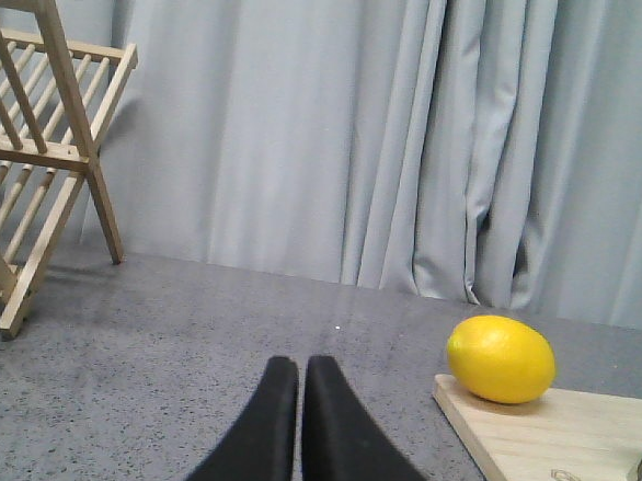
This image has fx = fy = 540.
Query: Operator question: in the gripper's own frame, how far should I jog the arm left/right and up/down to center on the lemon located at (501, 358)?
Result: Aligning the claw with the lemon located at (501, 358) in the gripper frame takes 14.6 centimeters to the right and 14.5 centimeters down.
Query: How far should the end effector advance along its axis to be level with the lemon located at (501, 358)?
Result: In the gripper's forward direction, the gap from the tips to the lemon located at (501, 358) measures 23.7 centimeters.
